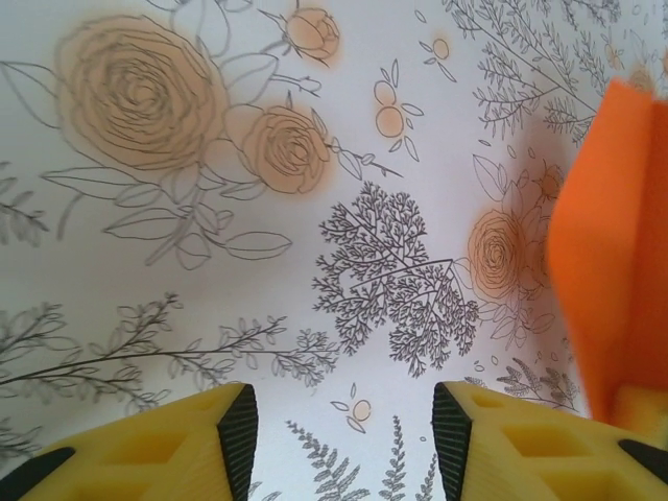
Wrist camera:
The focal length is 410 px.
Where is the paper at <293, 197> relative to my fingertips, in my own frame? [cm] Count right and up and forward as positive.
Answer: -1.6, 3.1, 5.2
